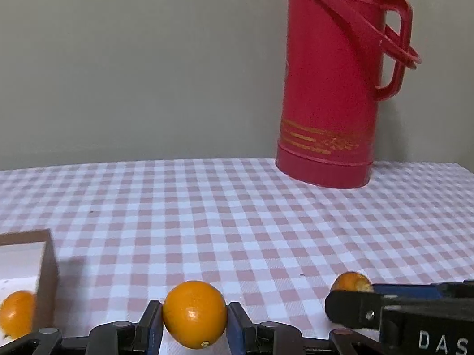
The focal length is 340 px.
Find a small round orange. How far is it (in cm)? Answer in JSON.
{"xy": [194, 308], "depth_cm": 14.0}
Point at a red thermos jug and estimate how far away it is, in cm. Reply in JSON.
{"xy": [341, 38], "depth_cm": 33.7}
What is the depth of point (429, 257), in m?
0.29
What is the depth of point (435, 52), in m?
0.47
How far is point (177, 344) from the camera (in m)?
0.21
